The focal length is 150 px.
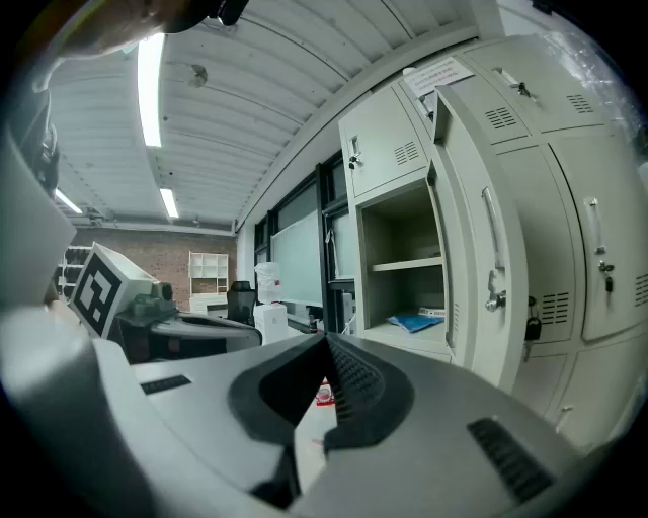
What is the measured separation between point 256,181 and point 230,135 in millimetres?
1137

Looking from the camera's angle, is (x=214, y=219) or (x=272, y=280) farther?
(x=214, y=219)

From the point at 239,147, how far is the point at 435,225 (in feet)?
8.006

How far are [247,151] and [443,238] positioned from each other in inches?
99.90

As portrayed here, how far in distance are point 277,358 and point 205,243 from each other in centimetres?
491.0

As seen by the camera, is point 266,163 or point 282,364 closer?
point 282,364

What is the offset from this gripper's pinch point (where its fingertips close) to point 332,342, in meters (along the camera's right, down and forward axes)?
(0.011, 0.004, -0.010)

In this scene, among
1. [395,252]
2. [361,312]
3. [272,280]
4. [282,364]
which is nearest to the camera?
[282,364]

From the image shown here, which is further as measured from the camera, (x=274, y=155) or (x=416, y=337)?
(x=274, y=155)

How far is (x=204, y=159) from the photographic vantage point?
1663mm

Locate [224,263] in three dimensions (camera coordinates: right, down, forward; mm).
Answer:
(-2887, 143, 3865)

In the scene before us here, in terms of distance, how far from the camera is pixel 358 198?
0.505m

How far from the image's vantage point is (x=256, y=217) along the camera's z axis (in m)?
3.397

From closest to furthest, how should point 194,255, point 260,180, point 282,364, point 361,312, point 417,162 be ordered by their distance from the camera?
point 282,364 → point 417,162 → point 361,312 → point 260,180 → point 194,255

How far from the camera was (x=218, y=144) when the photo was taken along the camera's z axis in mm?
1501

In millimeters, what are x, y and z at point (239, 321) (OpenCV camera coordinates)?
(-1376, 994, 2138)

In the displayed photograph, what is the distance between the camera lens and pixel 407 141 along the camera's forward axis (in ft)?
1.202

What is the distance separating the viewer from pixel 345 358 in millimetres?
81

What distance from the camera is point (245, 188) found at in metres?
2.693

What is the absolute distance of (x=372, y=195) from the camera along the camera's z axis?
466 millimetres

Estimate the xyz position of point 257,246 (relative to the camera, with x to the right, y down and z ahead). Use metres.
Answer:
(-1.719, -0.304, 3.632)

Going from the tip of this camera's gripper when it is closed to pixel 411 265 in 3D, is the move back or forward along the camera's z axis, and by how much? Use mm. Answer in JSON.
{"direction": "forward", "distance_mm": 312}

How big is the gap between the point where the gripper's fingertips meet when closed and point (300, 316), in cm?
235.4

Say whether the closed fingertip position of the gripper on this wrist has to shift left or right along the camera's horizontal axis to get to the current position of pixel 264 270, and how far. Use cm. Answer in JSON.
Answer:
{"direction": "left", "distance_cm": 66.3}

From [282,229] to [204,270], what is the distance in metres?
2.807

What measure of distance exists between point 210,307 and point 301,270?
319.7 cm

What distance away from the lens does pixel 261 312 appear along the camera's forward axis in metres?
1.465
